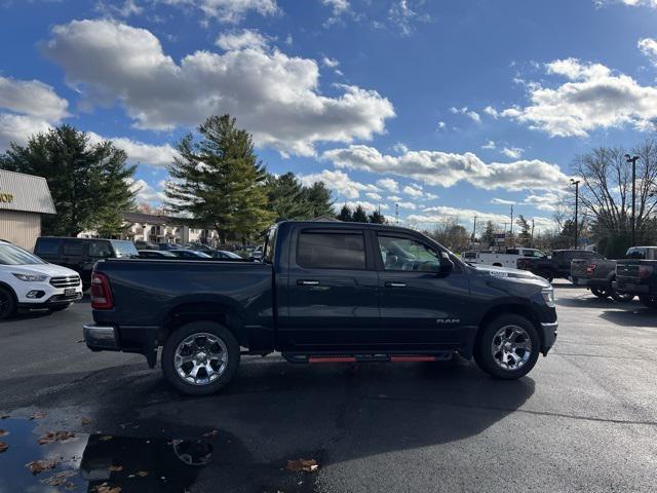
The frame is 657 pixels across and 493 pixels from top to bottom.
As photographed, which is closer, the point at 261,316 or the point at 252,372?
the point at 261,316

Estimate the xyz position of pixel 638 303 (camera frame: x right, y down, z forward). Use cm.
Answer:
(1083, 199, 1717)

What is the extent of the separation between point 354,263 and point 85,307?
32.7 feet

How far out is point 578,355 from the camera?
7.98 meters

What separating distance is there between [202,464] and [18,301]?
28.7 ft

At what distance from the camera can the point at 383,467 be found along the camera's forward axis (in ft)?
12.6

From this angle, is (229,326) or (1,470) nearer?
(1,470)

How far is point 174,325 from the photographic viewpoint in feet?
18.8

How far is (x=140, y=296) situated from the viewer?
5391mm

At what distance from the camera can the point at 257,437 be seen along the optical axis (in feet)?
14.4

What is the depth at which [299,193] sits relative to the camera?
2534 inches

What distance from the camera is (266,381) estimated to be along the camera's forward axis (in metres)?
6.20

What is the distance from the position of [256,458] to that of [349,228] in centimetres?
293

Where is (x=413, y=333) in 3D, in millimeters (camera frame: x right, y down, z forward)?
(1020, 1045, 5910)

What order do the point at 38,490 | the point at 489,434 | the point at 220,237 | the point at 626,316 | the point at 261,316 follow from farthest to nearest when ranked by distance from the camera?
the point at 220,237
the point at 626,316
the point at 261,316
the point at 489,434
the point at 38,490

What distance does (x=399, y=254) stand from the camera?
603cm

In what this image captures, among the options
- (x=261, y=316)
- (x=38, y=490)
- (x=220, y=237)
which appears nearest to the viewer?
(x=38, y=490)

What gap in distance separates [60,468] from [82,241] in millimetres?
13515

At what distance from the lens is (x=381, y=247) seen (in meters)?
5.97

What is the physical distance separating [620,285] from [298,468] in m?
14.1

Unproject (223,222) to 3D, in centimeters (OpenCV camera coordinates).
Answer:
(-918, -210, 4278)

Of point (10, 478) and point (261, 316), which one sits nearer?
point (10, 478)

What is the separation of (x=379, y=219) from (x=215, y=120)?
37457mm
